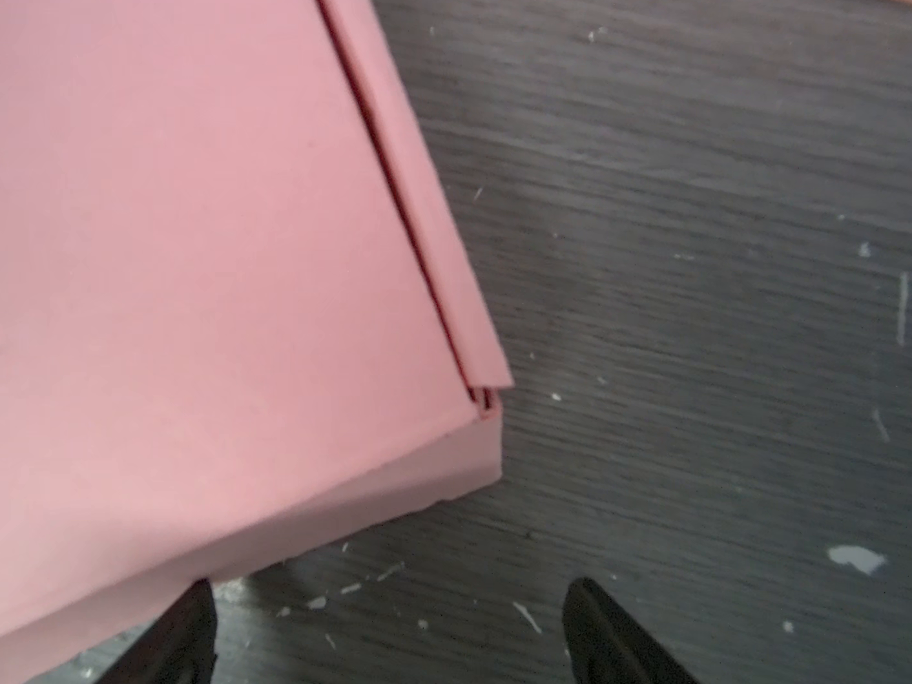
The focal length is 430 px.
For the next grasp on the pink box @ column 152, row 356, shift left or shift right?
left
